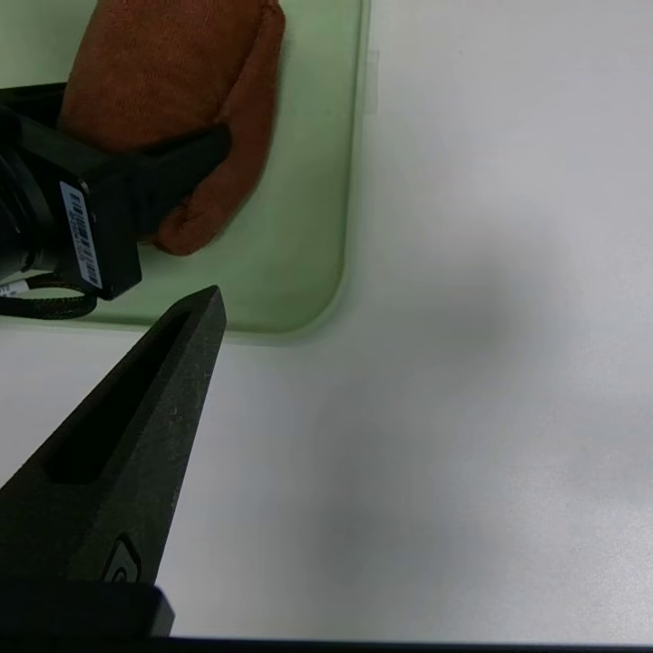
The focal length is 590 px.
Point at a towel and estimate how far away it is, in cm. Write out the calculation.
Pixel: (174, 63)
Opposite edges: (62, 110), (272, 132)
Size in pixels = sqrt((272 - 62)**2 + (132 - 110)**2) = 211 px
Actual size ~ 8.4 cm
Depth = focal length * actual size / size in pixels = 590 * 8.4 / 211 = 23.5 cm
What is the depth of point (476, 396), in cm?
25.6
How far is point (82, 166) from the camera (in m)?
0.190
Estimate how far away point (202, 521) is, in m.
0.272
